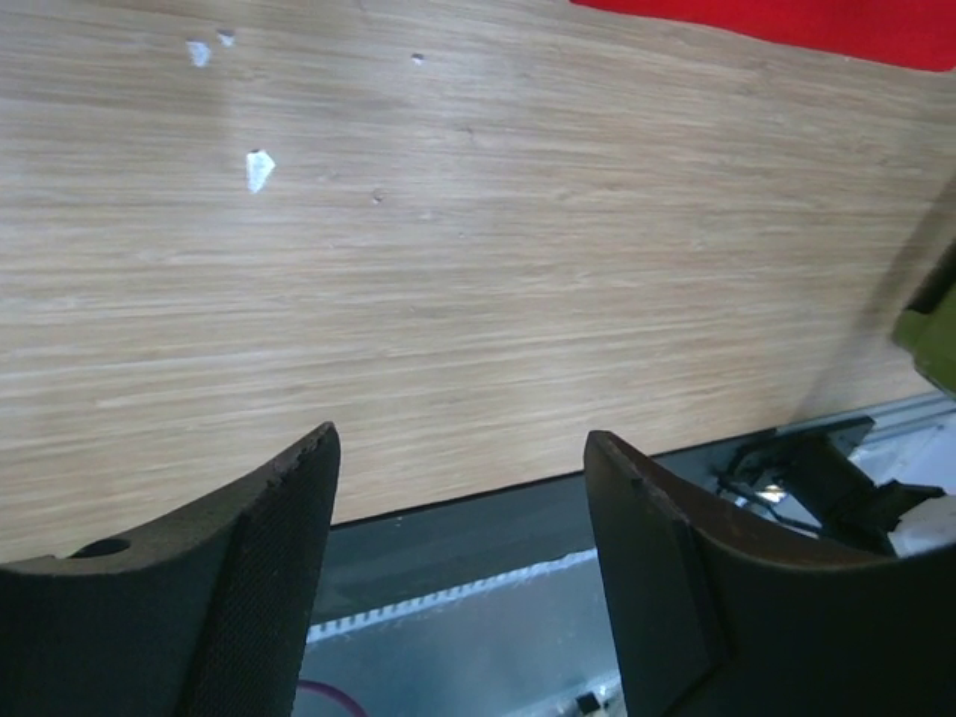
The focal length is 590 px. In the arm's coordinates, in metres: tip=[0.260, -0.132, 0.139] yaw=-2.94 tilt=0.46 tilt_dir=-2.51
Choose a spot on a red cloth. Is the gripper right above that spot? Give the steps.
Red cloth: pixel (911, 33)
Going straight down, the gripper lands at: (338, 222)
Offset right in the image ≈ 0.285 m
Offset up in the image ≈ 0.054 m
Image right, in the arm's axes = (cos(yaw), sin(yaw)) = (cos(-2.94), sin(-2.94)) = (-0.980, -0.200)
Image up, in the arm's axes = (-sin(yaw), cos(yaw)) = (0.200, -0.980)
Move = offset right · image right + offset up · image up = 0.285 · (-0.980, -0.200) + 0.054 · (0.200, -0.980) = (-0.269, -0.110) m
Target = tip + move = (0.260, -0.132) + (-0.269, -0.110) = (-0.009, -0.242) m
Distance to move = √((-0.269)² + (-0.110)²) = 0.291 m
Lined up (within 0.02 m)? 0.291 ≥ 0.02, so no
